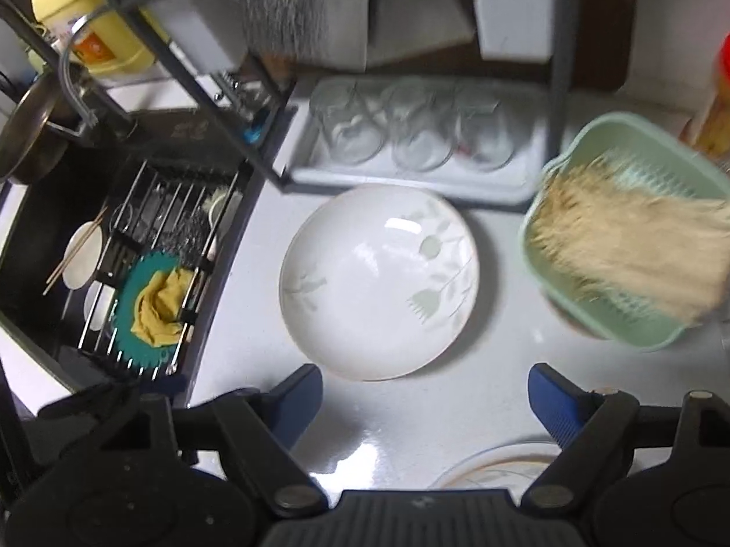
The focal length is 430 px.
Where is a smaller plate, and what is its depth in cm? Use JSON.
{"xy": [84, 264], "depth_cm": 66.6}
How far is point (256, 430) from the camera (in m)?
0.073
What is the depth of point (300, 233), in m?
0.401
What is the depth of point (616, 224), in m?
0.259
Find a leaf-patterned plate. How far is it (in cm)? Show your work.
Location: (381, 269)
Endpoints: (279, 282), (478, 282)
Size in the image = 478 - 279 = 199 px
True size ≈ 18.4 cm
Depth = focal length × true size / size in the image = 430 × 18.4 / 199 = 39.8 cm
